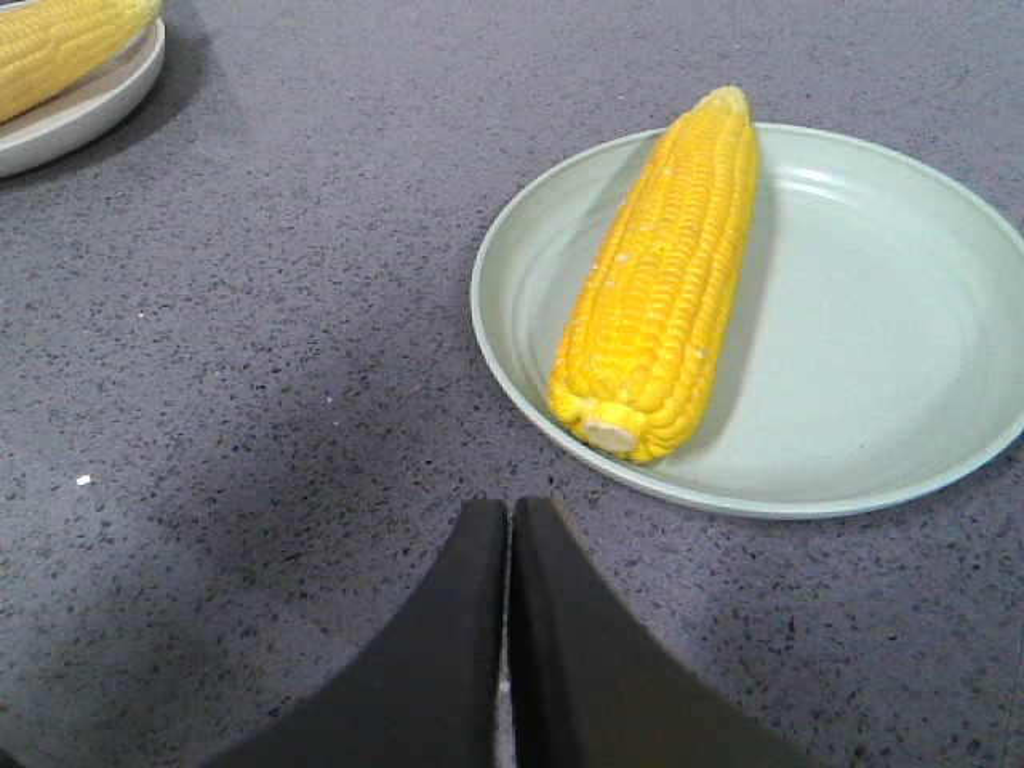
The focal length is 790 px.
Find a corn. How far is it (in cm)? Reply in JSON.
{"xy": [642, 336], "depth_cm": 24.8}
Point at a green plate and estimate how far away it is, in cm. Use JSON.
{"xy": [869, 388], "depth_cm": 27.6}
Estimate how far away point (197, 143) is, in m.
0.406
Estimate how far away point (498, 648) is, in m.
0.086
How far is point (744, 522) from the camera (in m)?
0.245
